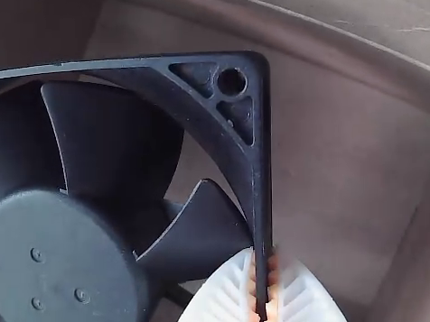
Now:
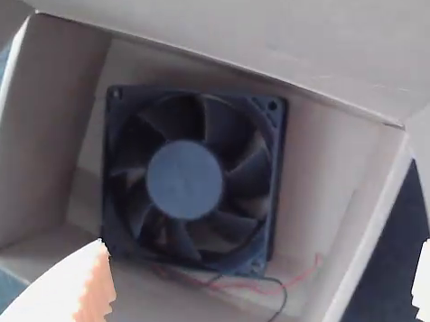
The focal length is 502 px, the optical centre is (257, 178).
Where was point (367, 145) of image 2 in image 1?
out of view
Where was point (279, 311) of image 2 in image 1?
out of view
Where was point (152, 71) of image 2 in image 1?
[152, 43]
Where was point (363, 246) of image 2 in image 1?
out of view
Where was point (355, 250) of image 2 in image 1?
out of view
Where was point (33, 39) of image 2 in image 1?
out of view
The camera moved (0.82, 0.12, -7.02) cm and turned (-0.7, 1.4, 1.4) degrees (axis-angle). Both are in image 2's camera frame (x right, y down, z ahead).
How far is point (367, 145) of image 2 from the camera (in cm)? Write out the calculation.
Same point in image 1: out of view, so can't triangulate
Estimated depth: about 26.3 cm
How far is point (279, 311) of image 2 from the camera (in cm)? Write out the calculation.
Same point in image 1: out of view, so can't triangulate
Estimated depth: about 28.3 cm
